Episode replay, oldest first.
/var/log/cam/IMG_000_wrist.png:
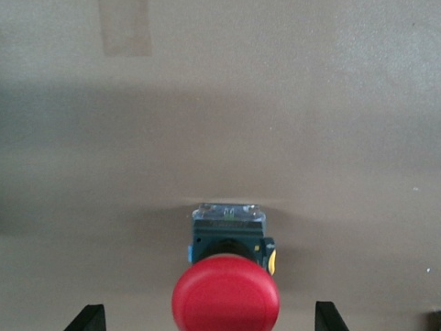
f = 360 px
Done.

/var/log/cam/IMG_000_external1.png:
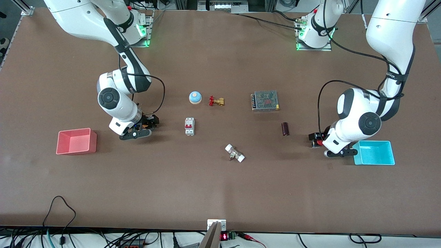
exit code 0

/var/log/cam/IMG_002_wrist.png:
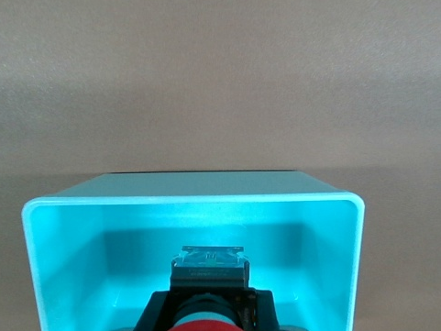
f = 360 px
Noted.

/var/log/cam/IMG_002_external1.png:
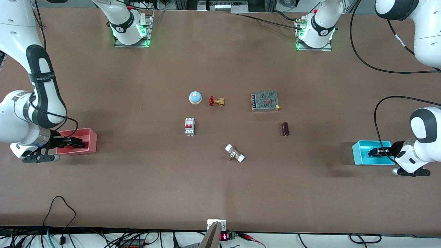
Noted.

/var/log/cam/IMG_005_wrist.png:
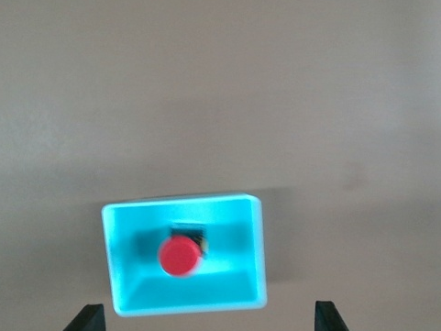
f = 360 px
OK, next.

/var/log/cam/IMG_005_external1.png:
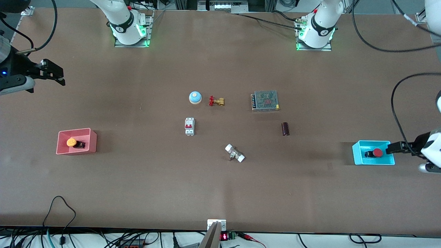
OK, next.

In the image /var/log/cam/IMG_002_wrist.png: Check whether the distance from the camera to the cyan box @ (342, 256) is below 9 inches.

Yes.

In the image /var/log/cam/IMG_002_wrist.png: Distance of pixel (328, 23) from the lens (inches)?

7.9

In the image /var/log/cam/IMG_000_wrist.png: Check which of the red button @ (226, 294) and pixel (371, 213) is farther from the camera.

pixel (371, 213)

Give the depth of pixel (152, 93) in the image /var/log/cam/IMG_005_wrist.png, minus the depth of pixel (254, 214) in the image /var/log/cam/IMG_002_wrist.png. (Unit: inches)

6.3

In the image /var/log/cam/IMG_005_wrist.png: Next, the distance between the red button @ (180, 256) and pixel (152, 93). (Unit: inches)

6.9

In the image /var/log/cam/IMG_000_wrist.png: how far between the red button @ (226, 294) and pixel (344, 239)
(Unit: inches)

4.0

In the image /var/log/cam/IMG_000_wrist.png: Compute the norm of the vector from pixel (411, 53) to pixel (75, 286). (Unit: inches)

8.7

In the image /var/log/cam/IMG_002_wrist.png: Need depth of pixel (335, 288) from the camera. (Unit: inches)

6.9

